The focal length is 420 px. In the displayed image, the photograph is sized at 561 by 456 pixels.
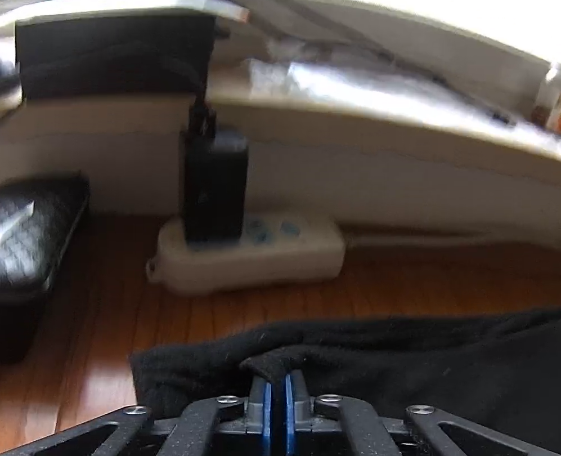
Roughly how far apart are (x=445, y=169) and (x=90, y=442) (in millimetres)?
320

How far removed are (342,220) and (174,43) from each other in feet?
0.611

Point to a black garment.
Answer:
(495, 361)

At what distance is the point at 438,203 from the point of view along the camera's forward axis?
34.7 centimetres

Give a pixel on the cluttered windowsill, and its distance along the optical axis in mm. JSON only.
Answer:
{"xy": [439, 119], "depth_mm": 292}

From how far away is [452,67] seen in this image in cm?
38.6

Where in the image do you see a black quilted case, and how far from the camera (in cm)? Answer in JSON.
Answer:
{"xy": [11, 254], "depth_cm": 19.0}

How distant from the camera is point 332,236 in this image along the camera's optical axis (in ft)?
0.971

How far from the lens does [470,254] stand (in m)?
0.349

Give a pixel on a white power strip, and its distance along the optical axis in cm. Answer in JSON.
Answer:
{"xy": [253, 254], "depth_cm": 26.8}

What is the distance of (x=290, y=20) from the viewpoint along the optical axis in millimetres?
340

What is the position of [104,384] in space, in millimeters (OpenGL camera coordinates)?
(-92, -80, -195)

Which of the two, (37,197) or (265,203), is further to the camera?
(265,203)

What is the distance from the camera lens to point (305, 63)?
314mm

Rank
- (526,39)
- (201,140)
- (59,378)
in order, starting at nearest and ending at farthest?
(59,378) < (201,140) < (526,39)

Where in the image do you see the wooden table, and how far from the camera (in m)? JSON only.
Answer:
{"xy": [90, 344], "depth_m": 0.214}

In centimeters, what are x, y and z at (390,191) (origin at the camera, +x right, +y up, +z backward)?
(8.7, 3.0, -32.8)

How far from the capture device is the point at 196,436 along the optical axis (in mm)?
80

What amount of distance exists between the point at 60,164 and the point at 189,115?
0.107 metres

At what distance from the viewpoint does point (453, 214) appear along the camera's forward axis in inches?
14.11

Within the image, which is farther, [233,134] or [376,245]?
[376,245]

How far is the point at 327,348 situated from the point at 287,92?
174 mm
